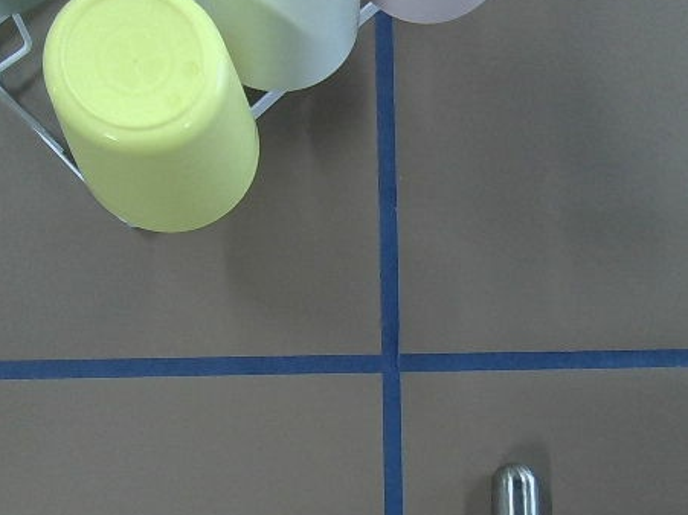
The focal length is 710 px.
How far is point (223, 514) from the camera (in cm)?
37.4
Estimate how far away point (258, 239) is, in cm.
38.0
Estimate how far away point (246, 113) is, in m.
0.27
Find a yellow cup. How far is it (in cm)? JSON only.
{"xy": [144, 87], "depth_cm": 22.2}
